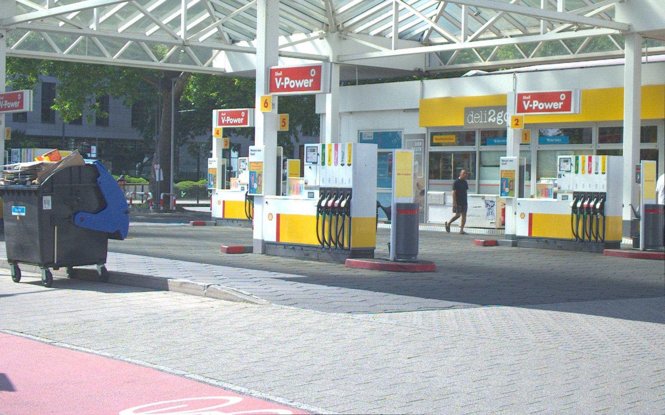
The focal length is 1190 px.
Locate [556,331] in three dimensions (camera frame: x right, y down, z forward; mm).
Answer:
(2041, 1150, 10705)

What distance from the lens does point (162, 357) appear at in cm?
917

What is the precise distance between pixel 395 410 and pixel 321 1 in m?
28.3

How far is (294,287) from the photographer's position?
14888 mm

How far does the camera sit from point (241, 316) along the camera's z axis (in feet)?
37.9

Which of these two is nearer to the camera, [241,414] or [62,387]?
[241,414]

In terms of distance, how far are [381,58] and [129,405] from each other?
30.4 metres

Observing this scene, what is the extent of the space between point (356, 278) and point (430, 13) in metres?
18.5

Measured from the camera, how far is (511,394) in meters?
7.68

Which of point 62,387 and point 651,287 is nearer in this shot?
point 62,387

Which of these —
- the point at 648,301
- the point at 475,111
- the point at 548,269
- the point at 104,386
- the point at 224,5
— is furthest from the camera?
the point at 224,5

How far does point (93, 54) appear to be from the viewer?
4469cm

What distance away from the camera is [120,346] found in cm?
970

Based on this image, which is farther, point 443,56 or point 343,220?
point 443,56

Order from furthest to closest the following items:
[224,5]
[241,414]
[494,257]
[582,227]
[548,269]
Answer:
[224,5] > [582,227] > [494,257] > [548,269] > [241,414]

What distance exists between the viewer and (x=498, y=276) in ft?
58.5

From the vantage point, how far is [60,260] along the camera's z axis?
14.1m

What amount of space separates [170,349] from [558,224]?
16135 millimetres

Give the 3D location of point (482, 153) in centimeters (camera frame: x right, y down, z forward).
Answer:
(434, -142, 3373)

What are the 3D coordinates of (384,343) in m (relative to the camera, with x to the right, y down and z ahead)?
(0.45, 1.14, 9.71)

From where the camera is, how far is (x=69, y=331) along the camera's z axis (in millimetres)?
10492

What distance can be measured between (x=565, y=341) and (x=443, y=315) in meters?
1.93

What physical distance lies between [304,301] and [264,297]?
50cm
